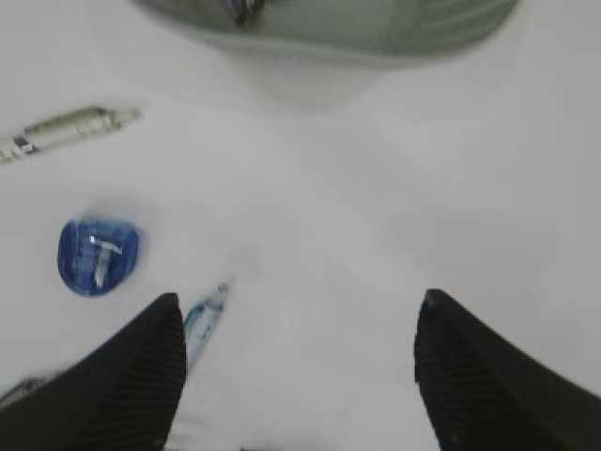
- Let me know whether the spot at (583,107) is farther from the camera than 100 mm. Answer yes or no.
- yes
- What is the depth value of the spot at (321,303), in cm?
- 26.7 cm or so.
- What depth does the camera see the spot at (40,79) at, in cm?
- Roughly 24.3 cm.
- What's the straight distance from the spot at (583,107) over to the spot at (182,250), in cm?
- They're about 23.4 cm apart.
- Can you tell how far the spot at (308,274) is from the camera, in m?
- The depth is 0.264 m.
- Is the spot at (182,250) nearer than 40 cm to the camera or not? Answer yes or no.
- yes
